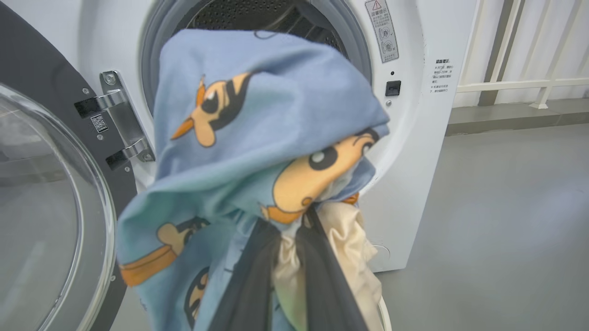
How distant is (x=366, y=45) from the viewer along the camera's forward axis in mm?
294

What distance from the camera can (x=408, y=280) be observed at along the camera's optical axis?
516 millimetres

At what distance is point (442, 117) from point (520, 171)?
2.750 feet

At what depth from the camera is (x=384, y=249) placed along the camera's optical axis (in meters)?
0.478

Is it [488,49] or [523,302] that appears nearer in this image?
[523,302]

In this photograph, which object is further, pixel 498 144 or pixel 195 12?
pixel 498 144

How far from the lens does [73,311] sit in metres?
0.191

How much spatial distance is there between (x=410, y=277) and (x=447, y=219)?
25.9 cm

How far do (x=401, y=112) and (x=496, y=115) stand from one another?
1.282 m

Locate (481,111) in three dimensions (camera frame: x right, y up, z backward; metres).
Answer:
(1.082, 0.278, -1.250)

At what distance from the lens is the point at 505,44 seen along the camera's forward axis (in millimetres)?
1065

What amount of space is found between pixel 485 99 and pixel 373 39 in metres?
1.508

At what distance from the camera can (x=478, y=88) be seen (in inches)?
47.07

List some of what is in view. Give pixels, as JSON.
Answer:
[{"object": "clothes", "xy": [258, 119]}]

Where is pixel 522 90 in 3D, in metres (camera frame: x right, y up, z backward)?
(1.351, 0.410, -1.248)

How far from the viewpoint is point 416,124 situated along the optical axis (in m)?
0.336

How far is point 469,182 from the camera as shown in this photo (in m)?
0.808

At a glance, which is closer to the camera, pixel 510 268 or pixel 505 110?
pixel 510 268
